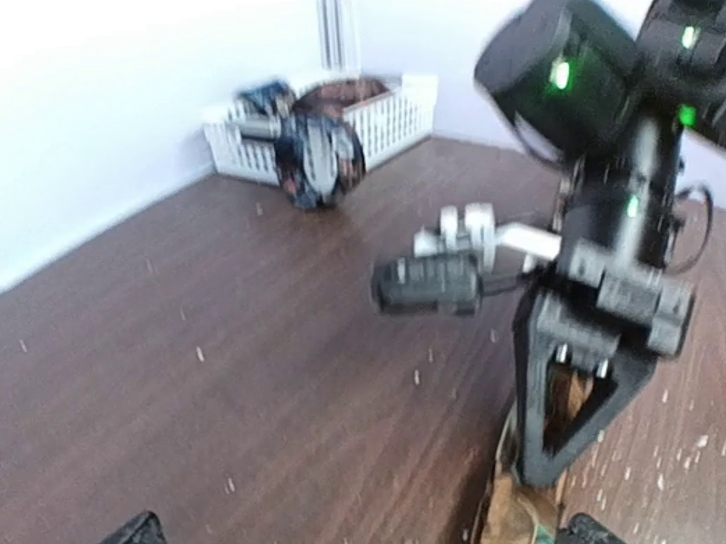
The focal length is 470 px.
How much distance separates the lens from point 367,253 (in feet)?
1.367

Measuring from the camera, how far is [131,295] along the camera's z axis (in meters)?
0.386

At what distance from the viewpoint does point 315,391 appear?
0.284m

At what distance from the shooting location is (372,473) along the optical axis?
0.763ft

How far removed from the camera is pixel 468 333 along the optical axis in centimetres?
32.2

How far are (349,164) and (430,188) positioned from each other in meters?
0.123

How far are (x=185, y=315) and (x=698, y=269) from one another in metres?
0.469

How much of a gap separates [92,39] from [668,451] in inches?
26.21

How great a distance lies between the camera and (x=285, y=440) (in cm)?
25.3

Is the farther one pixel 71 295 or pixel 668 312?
pixel 71 295

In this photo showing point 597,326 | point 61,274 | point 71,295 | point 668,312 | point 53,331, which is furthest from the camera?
point 61,274

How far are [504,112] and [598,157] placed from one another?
5.9cm

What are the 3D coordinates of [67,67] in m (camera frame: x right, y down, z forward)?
(-0.336, -0.241, 0.431)

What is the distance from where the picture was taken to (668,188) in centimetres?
20.1

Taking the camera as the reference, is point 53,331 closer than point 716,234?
Yes

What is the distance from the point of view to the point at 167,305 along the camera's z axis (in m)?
0.369

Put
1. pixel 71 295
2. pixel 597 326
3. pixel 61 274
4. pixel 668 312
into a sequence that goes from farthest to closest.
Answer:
pixel 61 274, pixel 71 295, pixel 597 326, pixel 668 312

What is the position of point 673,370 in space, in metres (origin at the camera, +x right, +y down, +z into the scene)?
(0.219, 0.066, 0.274)

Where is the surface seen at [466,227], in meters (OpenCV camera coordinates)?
(0.047, -0.021, 0.211)

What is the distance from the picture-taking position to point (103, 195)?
513mm

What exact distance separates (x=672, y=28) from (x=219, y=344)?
35.6 centimetres

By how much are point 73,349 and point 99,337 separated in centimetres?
2.5

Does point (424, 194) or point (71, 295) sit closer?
point (71, 295)
